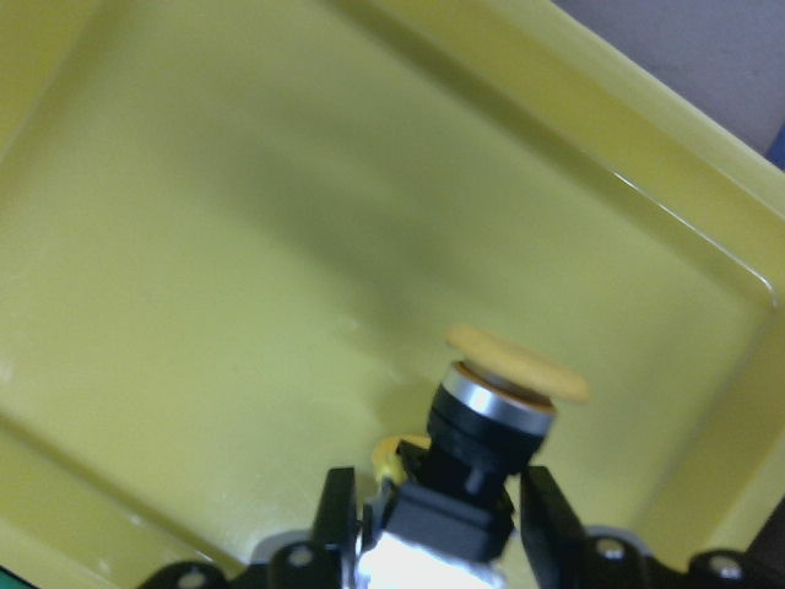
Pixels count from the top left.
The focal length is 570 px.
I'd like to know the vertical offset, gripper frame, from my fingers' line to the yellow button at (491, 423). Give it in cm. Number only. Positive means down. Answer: -2.9
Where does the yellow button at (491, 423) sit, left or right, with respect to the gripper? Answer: right
